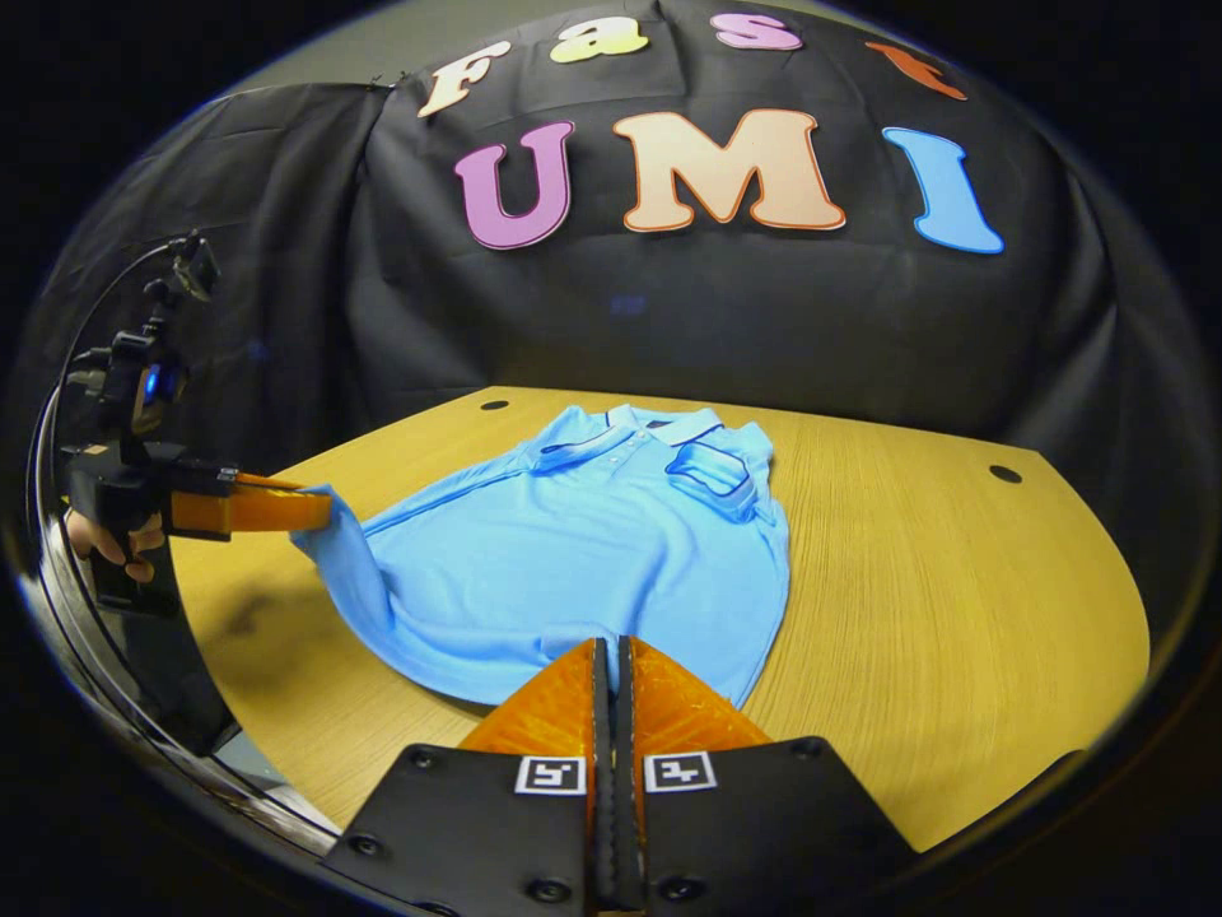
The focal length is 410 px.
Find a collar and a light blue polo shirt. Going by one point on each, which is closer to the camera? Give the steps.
Collar: at (691, 424), depth ≈ 55.6 cm
Light blue polo shirt: at (601, 536), depth ≈ 34.1 cm
Compare the depths: 34.1 < 55.6
Closer: light blue polo shirt
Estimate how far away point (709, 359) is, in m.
0.675
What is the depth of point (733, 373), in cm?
67.0
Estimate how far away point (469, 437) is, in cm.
59.8
